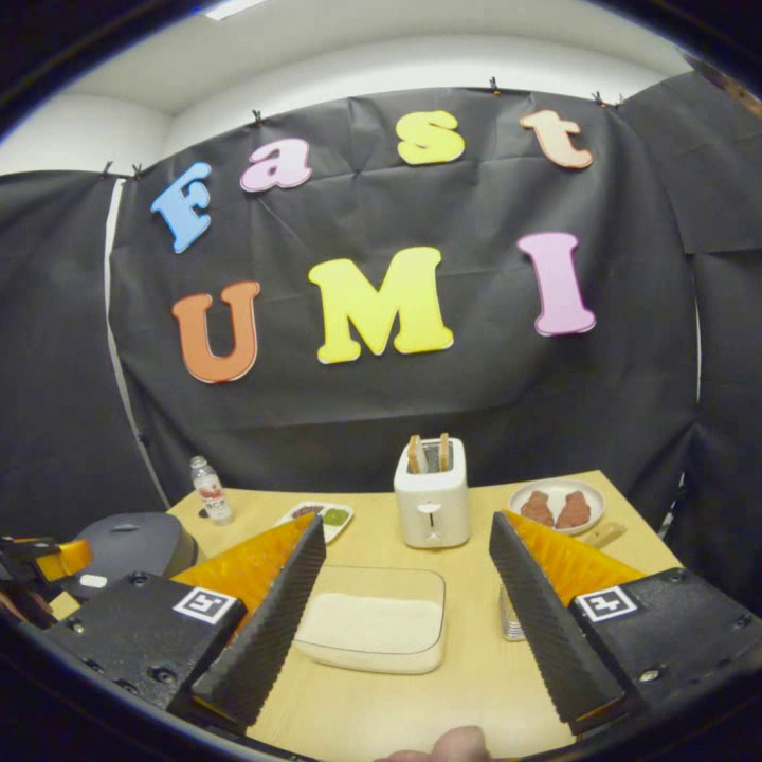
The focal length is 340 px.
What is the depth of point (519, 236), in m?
0.785
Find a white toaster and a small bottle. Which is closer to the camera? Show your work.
White toaster: at (429, 493), depth ≈ 53.6 cm
Small bottle: at (203, 474), depth ≈ 63.6 cm
Depths: 53.6 < 63.6
Closer: white toaster
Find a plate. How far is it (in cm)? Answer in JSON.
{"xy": [556, 488], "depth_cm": 67.0}
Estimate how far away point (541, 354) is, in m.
0.815
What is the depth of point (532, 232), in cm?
77.7
